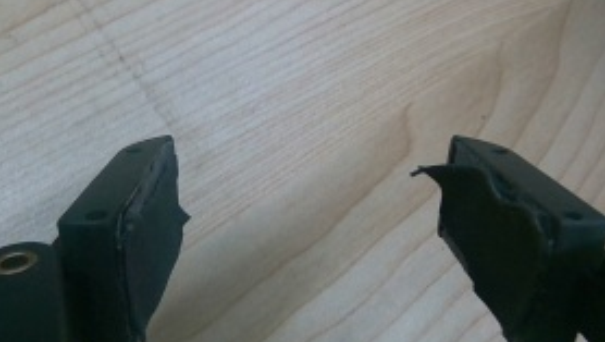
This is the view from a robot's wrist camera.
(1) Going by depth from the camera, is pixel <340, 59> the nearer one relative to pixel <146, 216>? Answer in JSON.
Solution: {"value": false}
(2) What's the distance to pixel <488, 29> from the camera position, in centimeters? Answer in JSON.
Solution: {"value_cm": 18.8}
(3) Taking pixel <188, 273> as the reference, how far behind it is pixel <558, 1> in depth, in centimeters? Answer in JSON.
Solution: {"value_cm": 8.2}
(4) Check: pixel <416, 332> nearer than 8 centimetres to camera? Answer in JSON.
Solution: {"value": false}
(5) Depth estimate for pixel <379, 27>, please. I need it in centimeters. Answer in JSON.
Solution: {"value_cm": 17.3}
